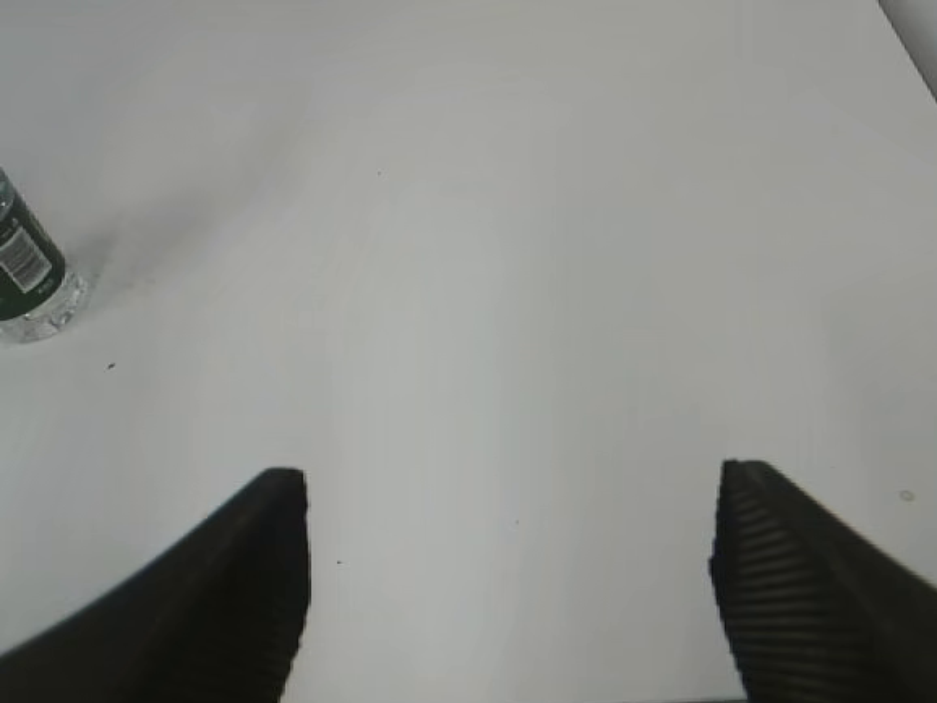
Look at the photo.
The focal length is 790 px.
From the jaws, how far left or right is the bottle, in mm? Just the number. Count left as positive.
245
How far ahead along the tool axis is the bottle from the TCP, in mm? Just the number.
309
